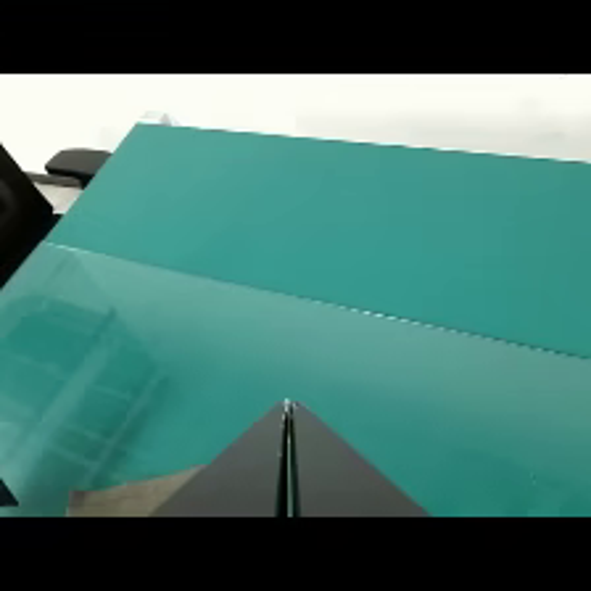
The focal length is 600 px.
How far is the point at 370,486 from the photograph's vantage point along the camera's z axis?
4.56 inches

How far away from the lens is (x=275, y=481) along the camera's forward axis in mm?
119

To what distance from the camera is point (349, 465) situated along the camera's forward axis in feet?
0.410

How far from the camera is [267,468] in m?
0.123

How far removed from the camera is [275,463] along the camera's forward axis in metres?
0.127

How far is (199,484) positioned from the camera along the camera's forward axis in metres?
0.116

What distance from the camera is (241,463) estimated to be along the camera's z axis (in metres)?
0.123

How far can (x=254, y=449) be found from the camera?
131mm

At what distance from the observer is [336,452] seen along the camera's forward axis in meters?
0.132
